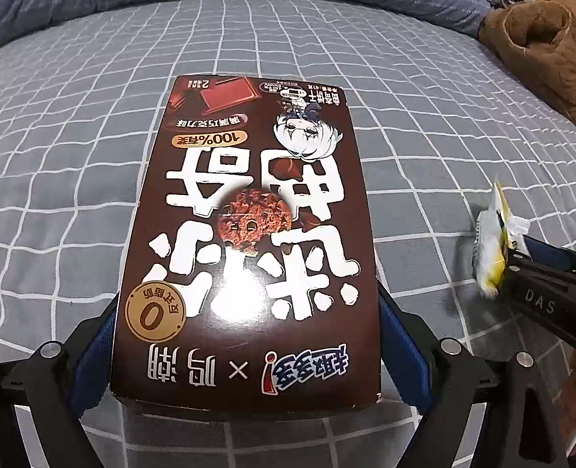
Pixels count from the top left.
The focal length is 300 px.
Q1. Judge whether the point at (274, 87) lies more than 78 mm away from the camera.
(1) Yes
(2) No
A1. 1

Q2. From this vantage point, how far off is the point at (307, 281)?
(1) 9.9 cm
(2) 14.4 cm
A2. 1

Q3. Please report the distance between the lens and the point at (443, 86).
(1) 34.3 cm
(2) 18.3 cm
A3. 1

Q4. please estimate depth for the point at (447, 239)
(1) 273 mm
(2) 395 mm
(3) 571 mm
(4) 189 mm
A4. 4

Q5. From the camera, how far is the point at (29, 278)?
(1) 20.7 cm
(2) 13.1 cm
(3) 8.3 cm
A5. 2

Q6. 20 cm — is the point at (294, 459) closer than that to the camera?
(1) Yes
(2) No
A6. 1

